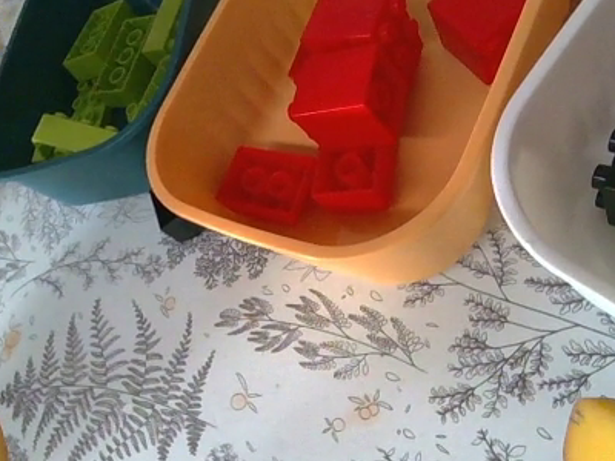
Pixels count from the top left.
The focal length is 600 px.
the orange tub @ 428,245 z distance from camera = 22.1 cm
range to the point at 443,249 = 23.5 cm
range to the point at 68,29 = 44.4 cm
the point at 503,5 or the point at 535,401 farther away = the point at 503,5
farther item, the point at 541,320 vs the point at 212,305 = the point at 212,305
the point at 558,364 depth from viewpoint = 23.0 cm
